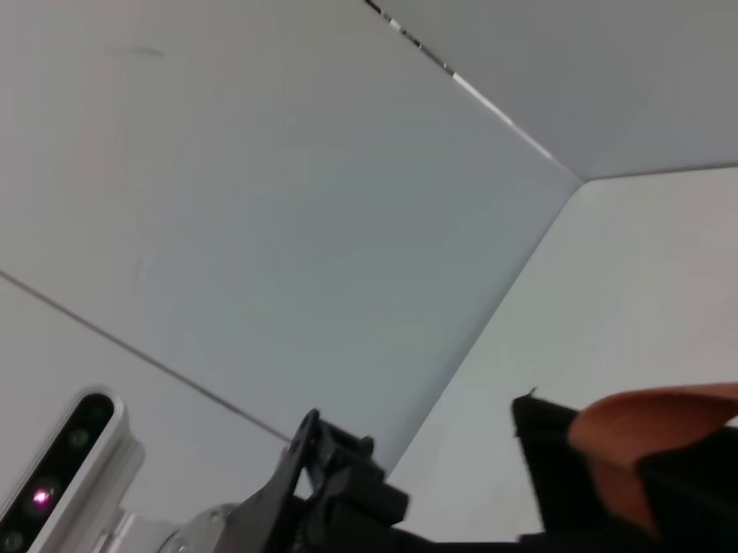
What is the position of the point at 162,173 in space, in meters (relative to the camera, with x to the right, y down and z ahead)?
(-0.193, -0.094, 0.631)

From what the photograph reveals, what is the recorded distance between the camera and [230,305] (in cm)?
66.1

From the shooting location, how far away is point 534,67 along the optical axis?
60.6cm

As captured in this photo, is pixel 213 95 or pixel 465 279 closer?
pixel 213 95

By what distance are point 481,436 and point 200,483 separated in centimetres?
26.8

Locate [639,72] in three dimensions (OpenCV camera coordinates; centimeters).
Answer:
(19.9, -15.7, 53.5)

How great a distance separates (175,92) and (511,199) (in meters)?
0.355

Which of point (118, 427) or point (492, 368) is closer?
point (118, 427)

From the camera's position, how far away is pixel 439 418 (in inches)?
28.20

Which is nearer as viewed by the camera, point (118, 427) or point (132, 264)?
point (118, 427)

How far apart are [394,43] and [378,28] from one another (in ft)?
0.069

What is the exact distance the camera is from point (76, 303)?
2.022 ft

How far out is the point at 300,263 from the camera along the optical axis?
68.0 cm

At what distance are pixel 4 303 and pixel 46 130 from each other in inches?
5.95

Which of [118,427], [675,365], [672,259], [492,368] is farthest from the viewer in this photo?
[492,368]

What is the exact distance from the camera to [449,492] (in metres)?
0.626

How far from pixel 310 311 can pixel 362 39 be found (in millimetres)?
269

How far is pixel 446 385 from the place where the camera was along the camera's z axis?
749 mm

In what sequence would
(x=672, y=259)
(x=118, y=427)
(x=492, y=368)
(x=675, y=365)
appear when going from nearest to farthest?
1. (x=118, y=427)
2. (x=675, y=365)
3. (x=672, y=259)
4. (x=492, y=368)

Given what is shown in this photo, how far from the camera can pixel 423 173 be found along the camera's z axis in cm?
71.3

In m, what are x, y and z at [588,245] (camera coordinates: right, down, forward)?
(0.205, -0.031, 0.680)

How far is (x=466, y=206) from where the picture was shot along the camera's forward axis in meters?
0.733

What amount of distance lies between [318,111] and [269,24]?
89 mm
